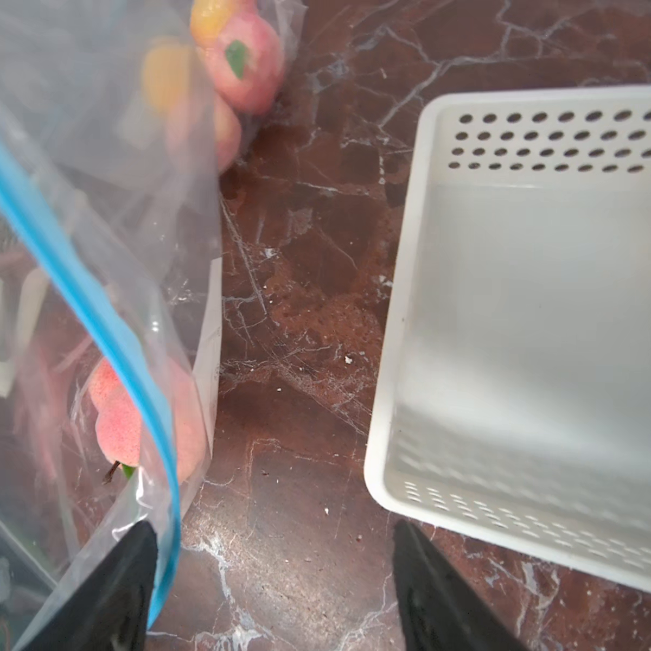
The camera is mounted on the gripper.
[request] The basket at (588, 419) sits on which side of the fingers, left or right?
[reply] right
[request] find the forward offset of the basket at (588, 419) from the fingertips along the tool axis
In metres, please. Just the number.
[reply] 0.140
